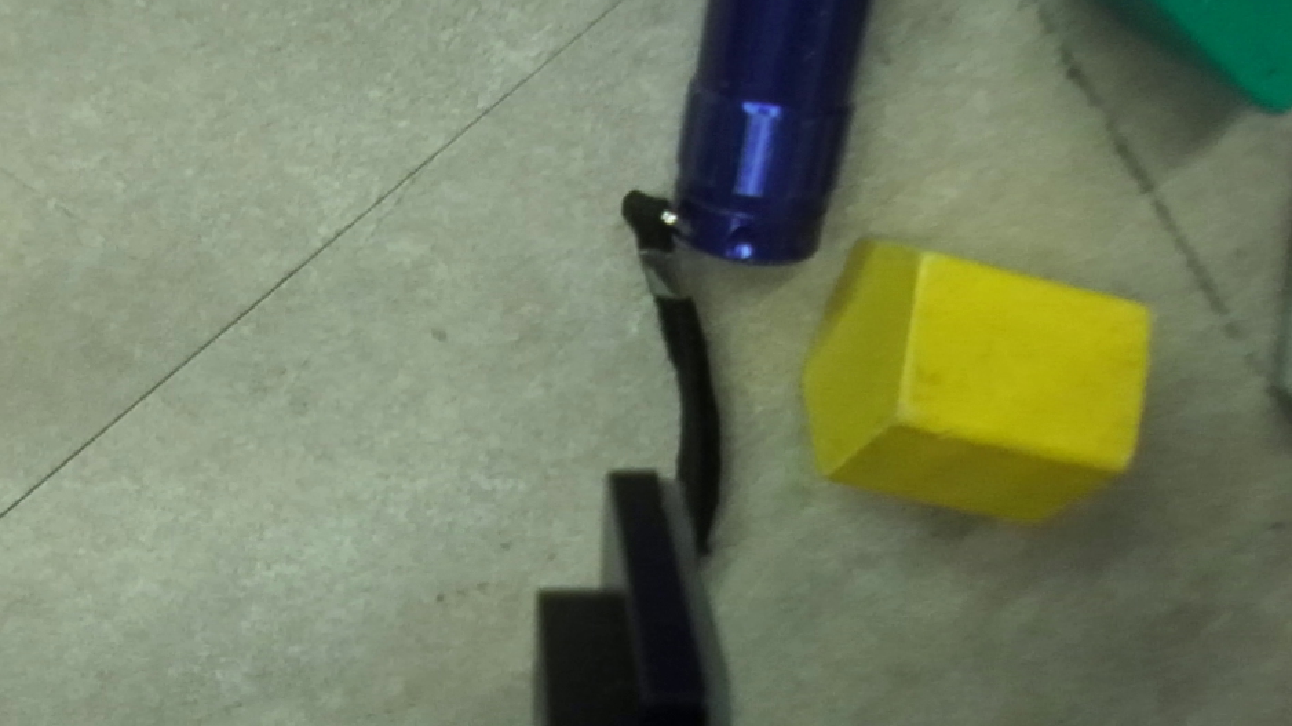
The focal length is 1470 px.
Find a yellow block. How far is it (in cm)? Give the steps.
Location: (973, 375)
Endpoints: (812, 349), (1140, 426)
Span in the image = sqrt((1140 - 812)^2 + (426 - 349)^2) = 337 px
Physical span: about 5.2 cm
Depth = focal length * physical span / span in the image = 1470 * 5.2 / 337 = 22.7 cm
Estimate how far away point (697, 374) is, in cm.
25.0
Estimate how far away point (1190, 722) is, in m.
0.310
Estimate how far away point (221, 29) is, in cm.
22.3
